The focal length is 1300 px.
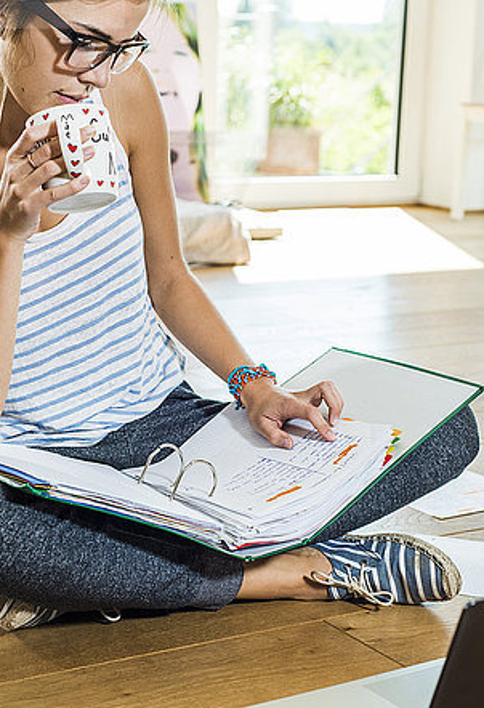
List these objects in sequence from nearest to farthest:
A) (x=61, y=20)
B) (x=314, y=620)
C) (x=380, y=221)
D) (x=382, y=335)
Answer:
(x=61, y=20) < (x=314, y=620) < (x=382, y=335) < (x=380, y=221)

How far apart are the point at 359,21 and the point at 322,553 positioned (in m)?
4.07

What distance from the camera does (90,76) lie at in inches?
49.6

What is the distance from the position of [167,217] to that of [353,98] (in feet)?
12.7

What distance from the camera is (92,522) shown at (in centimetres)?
138

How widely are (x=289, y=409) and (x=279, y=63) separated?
150 inches

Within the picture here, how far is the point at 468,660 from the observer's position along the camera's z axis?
2.99 feet

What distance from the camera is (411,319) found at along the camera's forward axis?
3.26 metres

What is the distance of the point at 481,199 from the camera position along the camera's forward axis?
5.44m

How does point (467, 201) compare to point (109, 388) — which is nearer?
point (109, 388)

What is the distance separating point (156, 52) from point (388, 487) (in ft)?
10.4

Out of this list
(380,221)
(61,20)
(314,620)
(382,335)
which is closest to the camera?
(61,20)

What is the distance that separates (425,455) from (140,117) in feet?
1.76

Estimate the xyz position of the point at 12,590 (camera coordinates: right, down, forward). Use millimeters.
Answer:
(-242, 249, 1358)

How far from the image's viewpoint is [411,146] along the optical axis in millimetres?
5482

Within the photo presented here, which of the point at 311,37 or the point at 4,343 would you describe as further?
the point at 311,37

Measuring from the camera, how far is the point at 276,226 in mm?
4538

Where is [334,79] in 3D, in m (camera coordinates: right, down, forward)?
(0.37, -1.11, 5.28)

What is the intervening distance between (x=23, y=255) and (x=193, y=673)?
18.2 inches

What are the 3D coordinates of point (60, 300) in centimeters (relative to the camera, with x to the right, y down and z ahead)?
(-21, -6, 148)

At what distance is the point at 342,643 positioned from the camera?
142 centimetres

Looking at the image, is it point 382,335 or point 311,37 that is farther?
point 311,37

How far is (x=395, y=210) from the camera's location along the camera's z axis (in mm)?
5332
